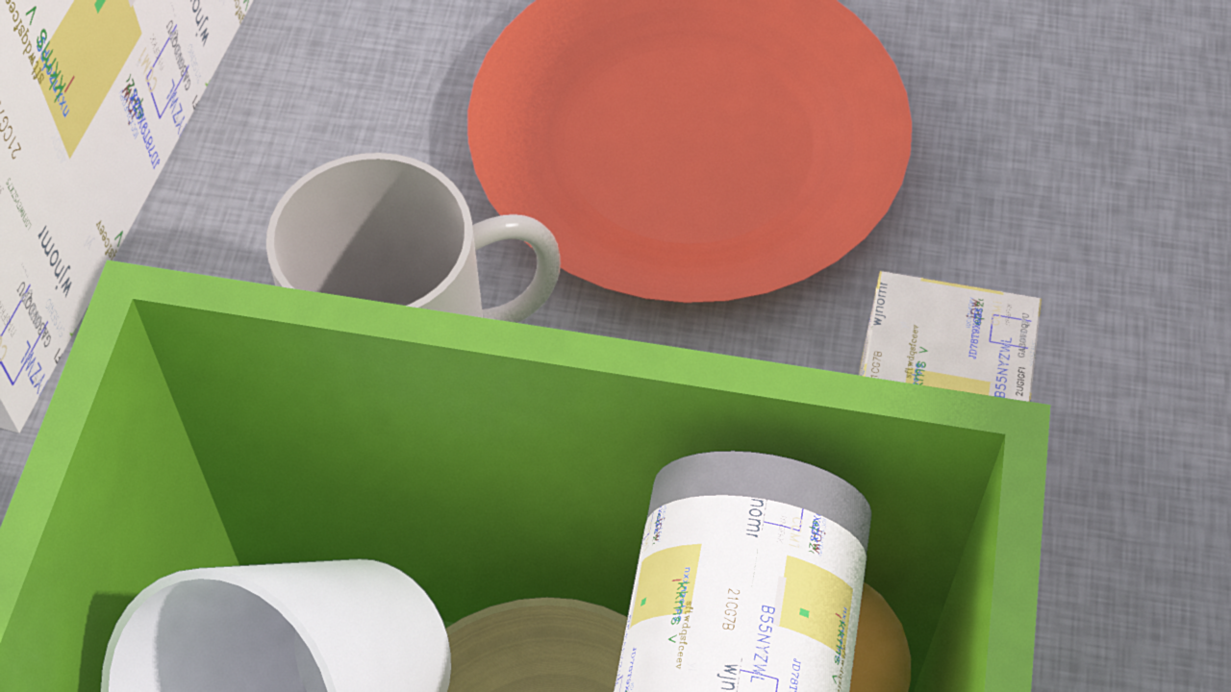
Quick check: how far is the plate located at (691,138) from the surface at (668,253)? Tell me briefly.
~70mm

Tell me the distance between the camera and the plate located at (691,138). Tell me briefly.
That's 896mm.

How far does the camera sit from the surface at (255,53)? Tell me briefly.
931mm, roughly.

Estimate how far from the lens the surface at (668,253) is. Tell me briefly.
Around 857mm.

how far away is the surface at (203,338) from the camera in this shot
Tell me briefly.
603mm from the camera.

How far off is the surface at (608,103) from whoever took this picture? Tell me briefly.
908mm or so.

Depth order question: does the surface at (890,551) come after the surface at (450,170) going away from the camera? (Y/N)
N

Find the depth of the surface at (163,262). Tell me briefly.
863mm from the camera.

